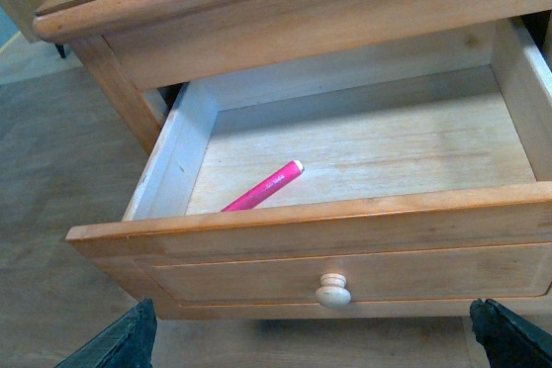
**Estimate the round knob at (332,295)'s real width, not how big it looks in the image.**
About 0.020 metres

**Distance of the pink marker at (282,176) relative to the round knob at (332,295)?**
About 0.165 metres

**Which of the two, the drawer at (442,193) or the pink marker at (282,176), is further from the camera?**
The pink marker

